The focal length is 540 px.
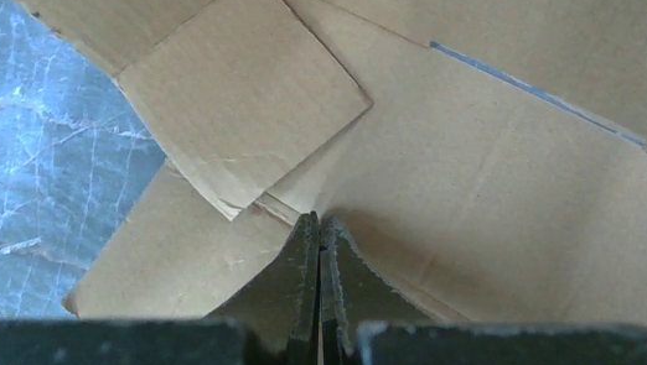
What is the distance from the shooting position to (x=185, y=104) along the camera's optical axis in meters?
0.158

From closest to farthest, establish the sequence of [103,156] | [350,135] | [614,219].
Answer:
[614,219] → [350,135] → [103,156]

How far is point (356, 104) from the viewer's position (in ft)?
0.501

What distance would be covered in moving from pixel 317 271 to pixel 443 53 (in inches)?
3.04

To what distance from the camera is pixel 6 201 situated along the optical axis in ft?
0.641

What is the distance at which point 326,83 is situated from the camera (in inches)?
6.09

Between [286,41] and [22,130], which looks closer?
[286,41]

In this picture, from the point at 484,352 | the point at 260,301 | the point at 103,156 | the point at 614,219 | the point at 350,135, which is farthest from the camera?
the point at 103,156

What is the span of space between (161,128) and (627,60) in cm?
12.2

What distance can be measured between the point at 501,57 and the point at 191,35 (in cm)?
8.8

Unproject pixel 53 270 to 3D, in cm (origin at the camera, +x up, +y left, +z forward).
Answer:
(-3.0, 9.4, 18.7)

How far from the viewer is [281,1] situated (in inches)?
6.20

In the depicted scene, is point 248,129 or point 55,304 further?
point 55,304

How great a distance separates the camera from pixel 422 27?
0.471 feet

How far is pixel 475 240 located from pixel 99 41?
115mm

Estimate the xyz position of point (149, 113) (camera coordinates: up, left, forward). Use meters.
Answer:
(0.021, 0.052, 0.158)

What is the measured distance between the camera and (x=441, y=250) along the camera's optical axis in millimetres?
146

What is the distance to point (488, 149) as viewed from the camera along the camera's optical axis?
5.65 inches

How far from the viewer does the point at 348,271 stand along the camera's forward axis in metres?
0.101

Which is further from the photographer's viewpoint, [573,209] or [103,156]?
[103,156]

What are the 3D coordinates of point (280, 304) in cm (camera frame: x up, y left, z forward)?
(-1.9, 0.7, 8.5)

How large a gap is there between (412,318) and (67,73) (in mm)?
163

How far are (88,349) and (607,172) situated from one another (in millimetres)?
135
